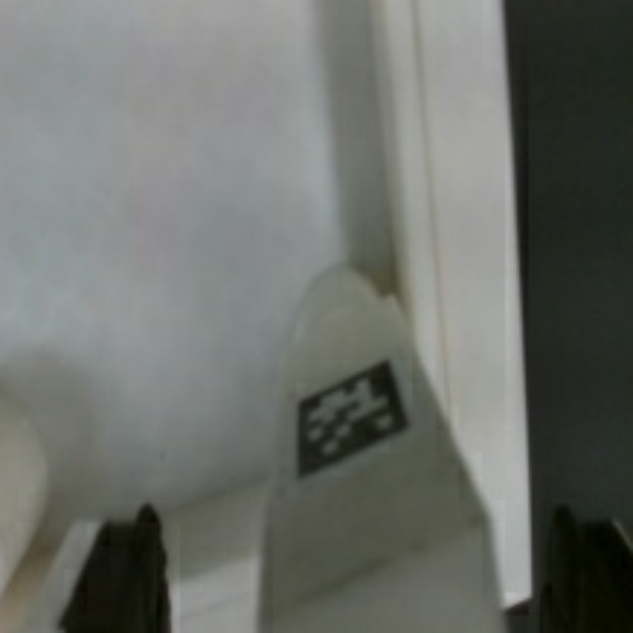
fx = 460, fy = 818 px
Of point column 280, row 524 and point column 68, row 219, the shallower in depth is point column 280, row 524.
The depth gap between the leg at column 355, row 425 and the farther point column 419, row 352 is 0.039 m.
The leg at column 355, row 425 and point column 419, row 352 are 0.044 m apart.
